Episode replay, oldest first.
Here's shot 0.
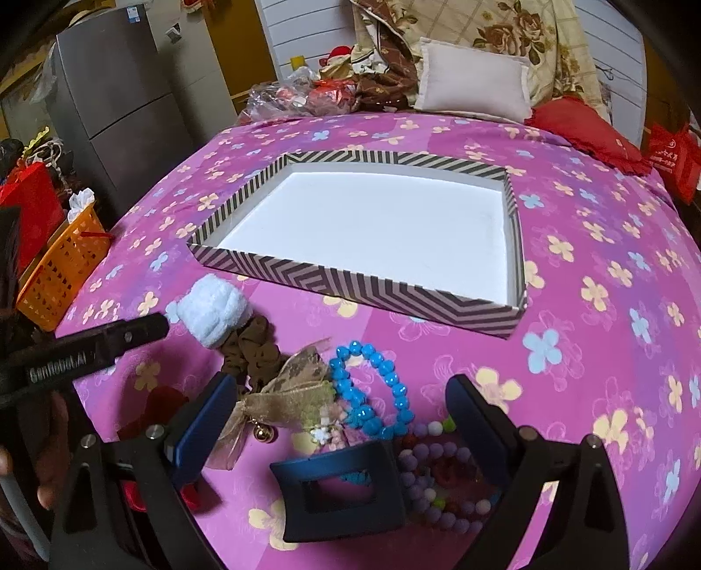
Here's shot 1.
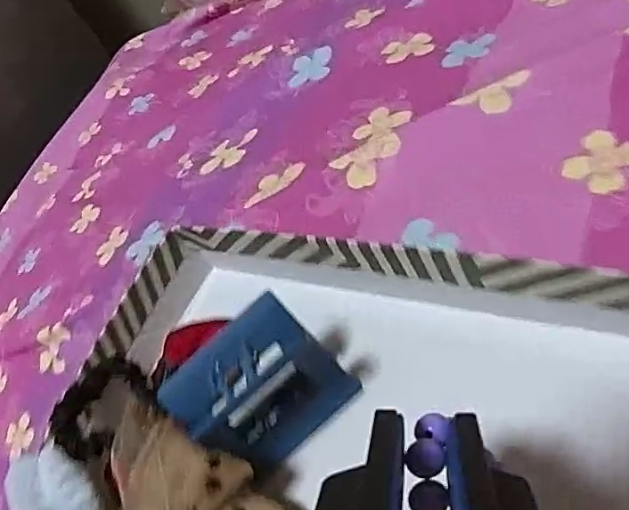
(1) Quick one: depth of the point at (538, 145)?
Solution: approximately 24.4 cm
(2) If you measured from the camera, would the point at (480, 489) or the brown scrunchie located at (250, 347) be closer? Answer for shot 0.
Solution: the point at (480, 489)
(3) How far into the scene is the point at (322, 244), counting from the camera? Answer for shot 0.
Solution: approximately 27.3 cm
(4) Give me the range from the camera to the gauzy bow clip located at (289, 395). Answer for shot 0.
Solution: approximately 14.6 cm
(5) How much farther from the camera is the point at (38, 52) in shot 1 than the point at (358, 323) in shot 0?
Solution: 97.8 cm
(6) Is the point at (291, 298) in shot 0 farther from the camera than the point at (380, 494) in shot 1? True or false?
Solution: true
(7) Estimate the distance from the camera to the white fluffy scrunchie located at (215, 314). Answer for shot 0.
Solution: approximately 17.9 cm
